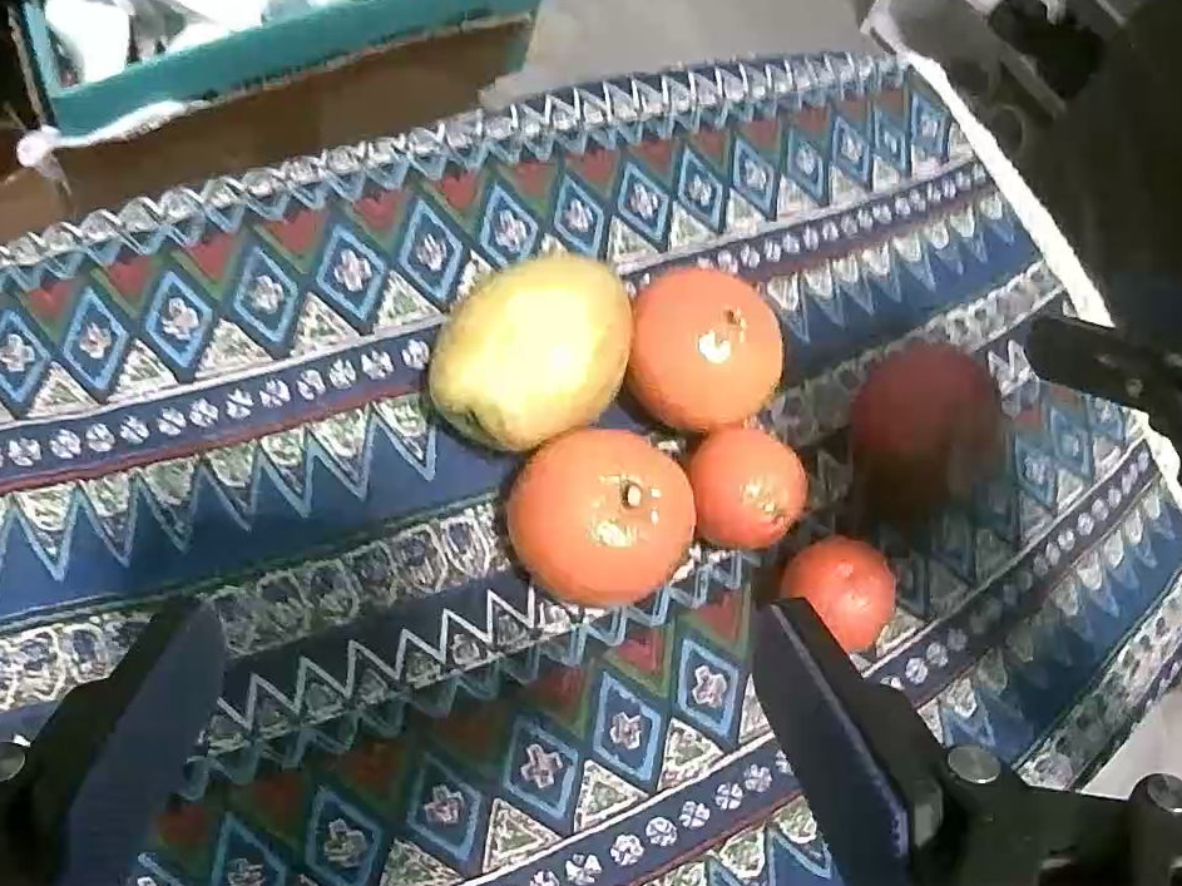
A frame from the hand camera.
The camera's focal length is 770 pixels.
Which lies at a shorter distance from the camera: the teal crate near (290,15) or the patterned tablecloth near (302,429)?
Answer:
patterned tablecloth
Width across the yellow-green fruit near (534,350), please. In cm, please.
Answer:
7.8
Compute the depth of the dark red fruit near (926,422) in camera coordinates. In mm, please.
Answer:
272
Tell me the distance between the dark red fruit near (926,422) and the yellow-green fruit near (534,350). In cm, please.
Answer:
16.4
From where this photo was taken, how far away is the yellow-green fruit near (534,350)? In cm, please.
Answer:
25.5
